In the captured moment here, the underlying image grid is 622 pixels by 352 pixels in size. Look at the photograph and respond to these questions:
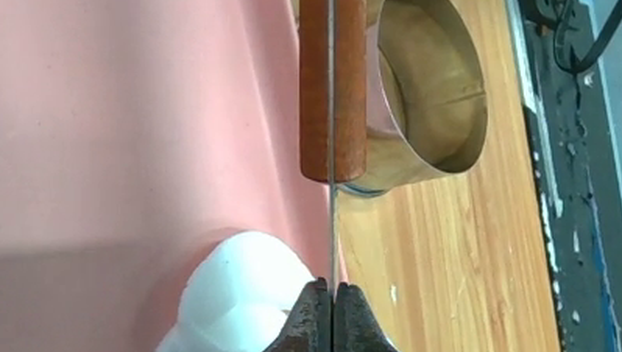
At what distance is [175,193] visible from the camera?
0.585 ft

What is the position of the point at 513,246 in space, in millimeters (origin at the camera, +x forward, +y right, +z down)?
(319, 98, 34)

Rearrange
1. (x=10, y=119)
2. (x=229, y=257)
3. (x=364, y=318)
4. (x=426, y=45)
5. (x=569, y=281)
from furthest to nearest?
(x=569, y=281), (x=426, y=45), (x=229, y=257), (x=10, y=119), (x=364, y=318)

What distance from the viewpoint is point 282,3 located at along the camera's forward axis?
222 millimetres

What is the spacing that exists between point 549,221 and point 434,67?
0.139 m

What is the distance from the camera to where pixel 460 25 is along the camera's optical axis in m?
0.250

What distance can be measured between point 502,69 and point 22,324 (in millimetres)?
270

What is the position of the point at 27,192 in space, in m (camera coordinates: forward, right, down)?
(0.149, -0.062, 0.004)

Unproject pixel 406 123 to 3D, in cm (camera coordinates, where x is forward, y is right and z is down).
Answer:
(27.0, 3.8, -2.1)

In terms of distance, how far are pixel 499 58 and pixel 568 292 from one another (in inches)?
5.24

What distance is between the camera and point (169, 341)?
16.7cm

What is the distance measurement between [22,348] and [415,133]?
0.171m

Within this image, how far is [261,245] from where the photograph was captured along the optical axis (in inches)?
7.48

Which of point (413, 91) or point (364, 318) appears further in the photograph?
point (413, 91)

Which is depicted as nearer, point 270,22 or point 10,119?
point 10,119

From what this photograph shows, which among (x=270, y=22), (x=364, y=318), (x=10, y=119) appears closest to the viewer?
(x=364, y=318)

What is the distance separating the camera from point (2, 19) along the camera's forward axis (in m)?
0.153

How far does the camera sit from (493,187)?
0.315 m

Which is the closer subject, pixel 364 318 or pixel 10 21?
pixel 364 318

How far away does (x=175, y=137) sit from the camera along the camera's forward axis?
0.182 metres

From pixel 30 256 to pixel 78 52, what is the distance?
0.166ft

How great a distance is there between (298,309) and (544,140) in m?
0.284

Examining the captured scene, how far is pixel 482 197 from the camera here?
0.304 metres
